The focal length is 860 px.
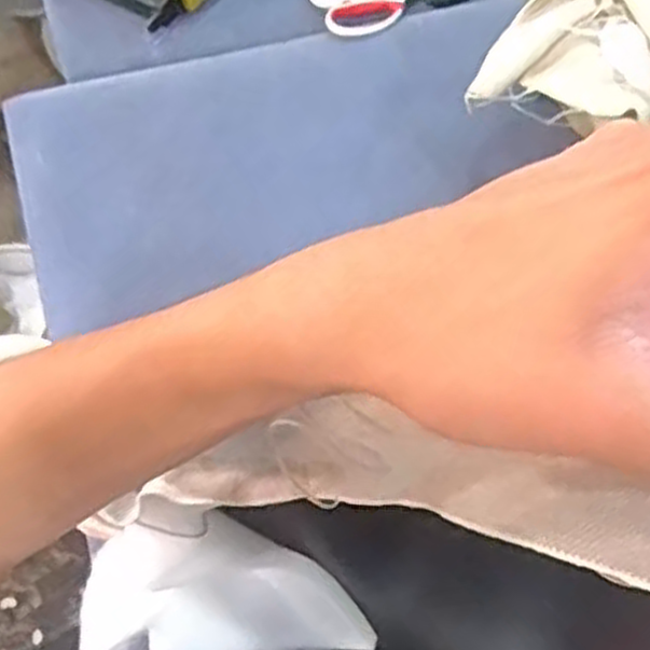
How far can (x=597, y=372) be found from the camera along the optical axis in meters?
0.172

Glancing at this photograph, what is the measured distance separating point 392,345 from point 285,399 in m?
0.040

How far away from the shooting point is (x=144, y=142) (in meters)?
0.873

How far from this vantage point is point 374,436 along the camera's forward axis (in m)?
0.265

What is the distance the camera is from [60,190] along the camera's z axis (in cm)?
87.9

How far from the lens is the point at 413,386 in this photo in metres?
0.197

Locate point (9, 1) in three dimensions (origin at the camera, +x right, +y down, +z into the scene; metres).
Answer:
(-0.480, -0.492, 1.328)

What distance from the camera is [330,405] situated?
0.903 ft

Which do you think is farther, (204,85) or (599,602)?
(204,85)

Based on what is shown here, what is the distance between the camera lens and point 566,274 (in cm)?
18.3

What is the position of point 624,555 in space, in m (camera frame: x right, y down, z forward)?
(0.069, 0.053, 0.195)

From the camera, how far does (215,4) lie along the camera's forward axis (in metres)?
0.939

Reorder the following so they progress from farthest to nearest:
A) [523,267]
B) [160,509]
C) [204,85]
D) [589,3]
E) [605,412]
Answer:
[204,85], [589,3], [160,509], [523,267], [605,412]

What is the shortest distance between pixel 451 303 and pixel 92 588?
33.0 centimetres

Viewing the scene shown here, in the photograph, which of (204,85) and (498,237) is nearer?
(498,237)

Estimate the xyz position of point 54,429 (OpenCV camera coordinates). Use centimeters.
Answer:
(-7.6, 3.0, 24.6)

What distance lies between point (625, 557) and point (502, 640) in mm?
420

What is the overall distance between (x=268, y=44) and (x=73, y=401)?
0.752 meters

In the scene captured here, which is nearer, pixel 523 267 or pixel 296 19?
pixel 523 267

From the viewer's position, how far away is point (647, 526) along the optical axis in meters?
0.190

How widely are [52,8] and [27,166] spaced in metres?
0.197

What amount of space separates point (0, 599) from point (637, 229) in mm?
1413

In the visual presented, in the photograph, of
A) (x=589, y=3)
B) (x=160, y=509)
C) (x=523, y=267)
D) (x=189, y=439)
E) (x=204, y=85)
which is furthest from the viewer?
(x=204, y=85)
